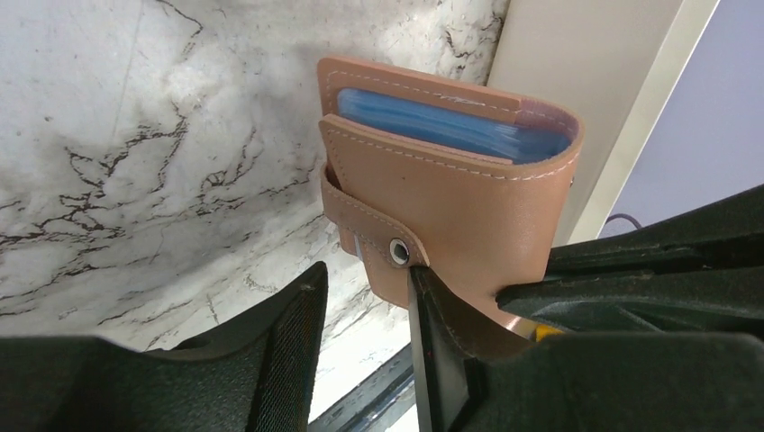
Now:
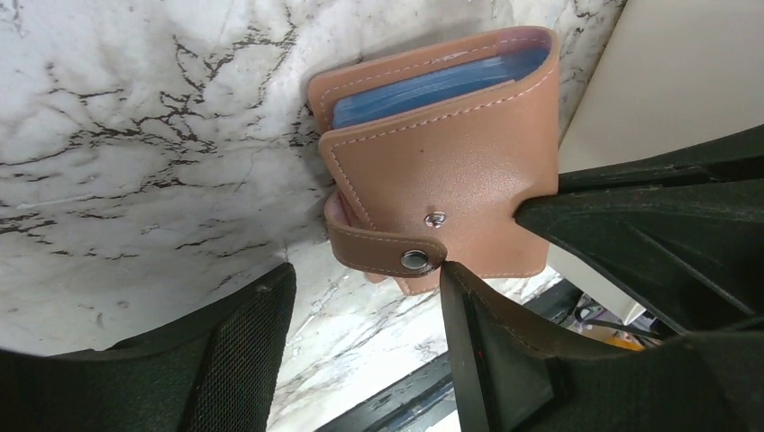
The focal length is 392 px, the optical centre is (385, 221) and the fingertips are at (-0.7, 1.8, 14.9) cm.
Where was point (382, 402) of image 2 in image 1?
[335, 416]
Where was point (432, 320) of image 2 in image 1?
[371, 333]
